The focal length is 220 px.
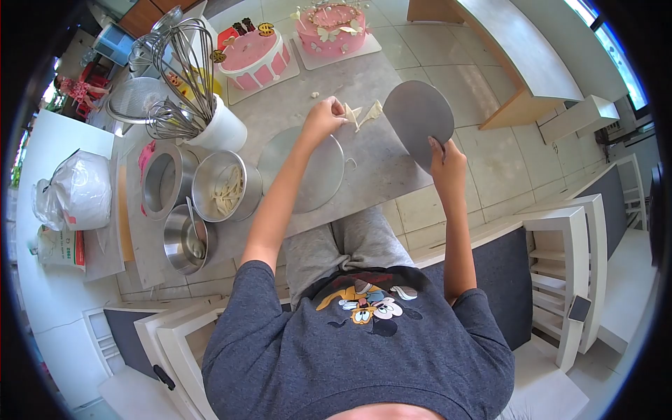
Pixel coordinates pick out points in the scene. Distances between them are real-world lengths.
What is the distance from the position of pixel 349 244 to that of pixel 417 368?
36.3 cm

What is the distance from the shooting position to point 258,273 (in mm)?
277

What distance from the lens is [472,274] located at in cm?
32.9

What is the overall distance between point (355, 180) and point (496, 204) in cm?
82.5

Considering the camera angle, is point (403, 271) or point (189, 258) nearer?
point (403, 271)

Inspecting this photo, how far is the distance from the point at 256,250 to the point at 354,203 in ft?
0.70

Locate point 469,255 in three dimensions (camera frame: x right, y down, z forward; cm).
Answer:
(23.3, 6.8, 32.4)

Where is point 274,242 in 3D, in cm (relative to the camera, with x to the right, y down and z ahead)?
(-10.1, 4.1, 33.8)

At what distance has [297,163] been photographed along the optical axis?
1.094 ft

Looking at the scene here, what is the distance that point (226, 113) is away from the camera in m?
0.37

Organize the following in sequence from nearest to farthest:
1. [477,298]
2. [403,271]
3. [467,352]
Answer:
[467,352] < [477,298] < [403,271]

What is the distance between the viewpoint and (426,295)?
30.1 cm

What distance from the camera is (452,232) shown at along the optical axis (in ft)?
1.04

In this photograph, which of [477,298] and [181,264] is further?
[181,264]

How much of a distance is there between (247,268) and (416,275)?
0.932 ft

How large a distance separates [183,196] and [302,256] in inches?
12.43

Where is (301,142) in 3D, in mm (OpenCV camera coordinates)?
(-58, -121, 333)

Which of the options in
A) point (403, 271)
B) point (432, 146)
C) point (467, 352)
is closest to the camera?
point (467, 352)

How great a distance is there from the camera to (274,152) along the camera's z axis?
455 mm

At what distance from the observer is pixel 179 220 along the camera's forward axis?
430 mm

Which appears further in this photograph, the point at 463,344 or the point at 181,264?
the point at 181,264

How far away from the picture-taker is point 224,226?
0.46 meters

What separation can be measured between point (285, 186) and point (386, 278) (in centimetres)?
24.4
